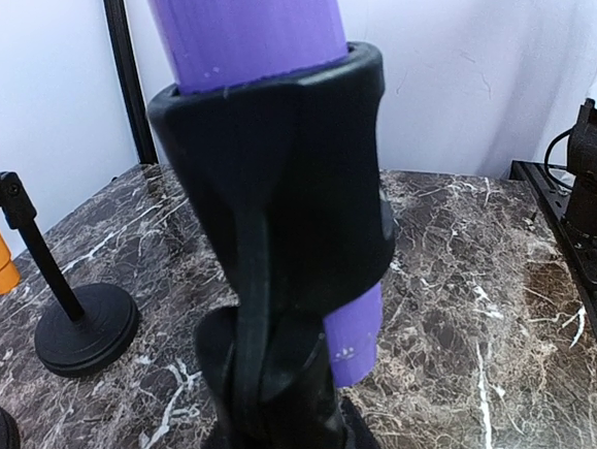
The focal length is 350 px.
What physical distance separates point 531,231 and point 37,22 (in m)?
0.785

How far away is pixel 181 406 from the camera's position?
0.732 ft

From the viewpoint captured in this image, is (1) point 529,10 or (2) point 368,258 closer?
(2) point 368,258

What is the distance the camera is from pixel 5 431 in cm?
17.4

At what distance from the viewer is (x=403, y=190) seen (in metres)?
0.464

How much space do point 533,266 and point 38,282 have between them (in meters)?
0.569

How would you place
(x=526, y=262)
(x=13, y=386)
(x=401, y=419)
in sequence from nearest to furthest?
(x=401, y=419)
(x=13, y=386)
(x=526, y=262)

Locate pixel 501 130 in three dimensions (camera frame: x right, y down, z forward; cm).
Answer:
(33.5, -15.3, 50.4)

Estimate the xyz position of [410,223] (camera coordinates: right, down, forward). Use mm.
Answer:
(130, -1, 396)

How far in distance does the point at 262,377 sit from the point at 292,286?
17mm

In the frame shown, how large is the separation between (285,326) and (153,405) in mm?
224

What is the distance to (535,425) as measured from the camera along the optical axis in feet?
0.580

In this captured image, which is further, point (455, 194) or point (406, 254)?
point (455, 194)

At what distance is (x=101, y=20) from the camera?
54.1 centimetres

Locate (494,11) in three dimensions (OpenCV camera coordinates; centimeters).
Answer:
(29.7, -31.6, 40.9)

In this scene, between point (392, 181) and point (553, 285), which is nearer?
point (553, 285)

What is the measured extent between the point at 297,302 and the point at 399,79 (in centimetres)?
53.6

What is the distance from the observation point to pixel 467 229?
1.231 ft

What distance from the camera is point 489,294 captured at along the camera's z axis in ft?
0.942

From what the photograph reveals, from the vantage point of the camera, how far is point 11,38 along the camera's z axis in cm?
36.8

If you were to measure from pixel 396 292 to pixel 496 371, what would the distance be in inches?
4.51

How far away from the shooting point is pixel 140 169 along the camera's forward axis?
62.8 centimetres

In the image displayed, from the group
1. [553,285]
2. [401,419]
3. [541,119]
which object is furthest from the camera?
[541,119]
